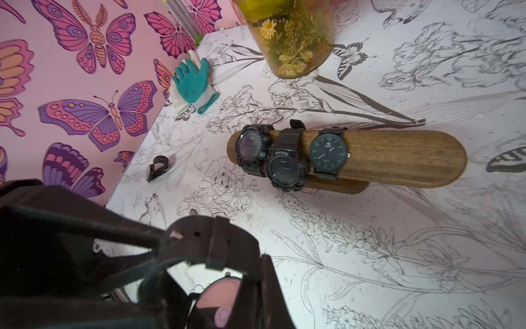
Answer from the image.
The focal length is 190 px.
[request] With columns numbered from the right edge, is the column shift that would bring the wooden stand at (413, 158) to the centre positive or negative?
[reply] positive
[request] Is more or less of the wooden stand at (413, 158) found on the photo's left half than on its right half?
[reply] less
